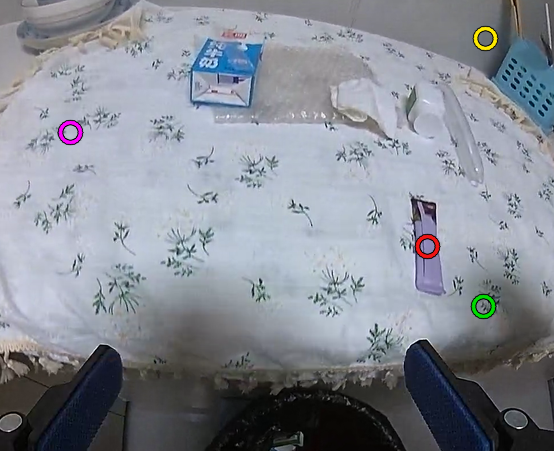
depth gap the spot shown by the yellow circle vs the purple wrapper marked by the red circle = 25.4 cm
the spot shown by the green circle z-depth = 27.0 cm
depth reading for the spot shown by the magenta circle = 30.6 cm
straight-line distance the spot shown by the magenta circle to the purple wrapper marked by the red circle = 36.0 cm
